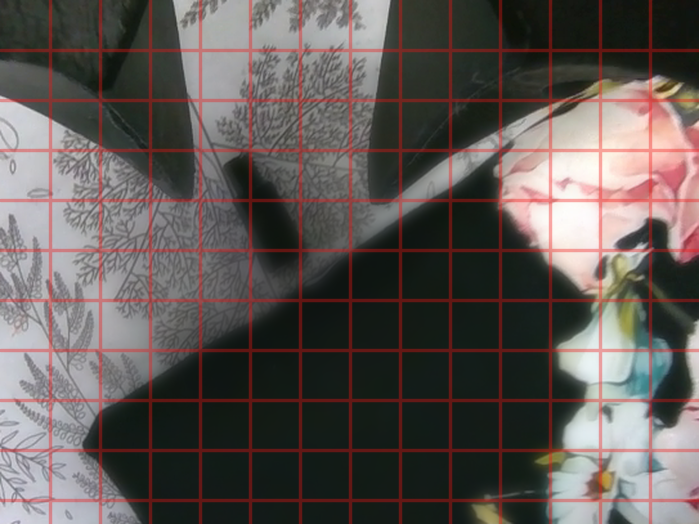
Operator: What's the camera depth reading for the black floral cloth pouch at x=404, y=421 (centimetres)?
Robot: around 13.7 centimetres
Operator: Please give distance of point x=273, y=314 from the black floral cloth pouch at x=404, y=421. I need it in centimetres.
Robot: around 4.3 centimetres
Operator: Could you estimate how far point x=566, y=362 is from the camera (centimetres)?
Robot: around 13.9 centimetres
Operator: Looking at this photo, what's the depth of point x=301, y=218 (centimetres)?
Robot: around 16.6 centimetres
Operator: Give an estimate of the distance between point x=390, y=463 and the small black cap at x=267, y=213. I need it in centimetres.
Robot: around 7.3 centimetres
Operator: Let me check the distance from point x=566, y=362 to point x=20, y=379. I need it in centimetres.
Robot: around 15.1 centimetres
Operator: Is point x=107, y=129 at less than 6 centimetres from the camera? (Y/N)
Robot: N
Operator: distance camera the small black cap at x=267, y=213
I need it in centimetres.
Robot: around 15.5 centimetres
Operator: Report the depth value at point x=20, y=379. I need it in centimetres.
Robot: around 15.6 centimetres
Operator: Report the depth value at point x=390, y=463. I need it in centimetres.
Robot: around 13.8 centimetres
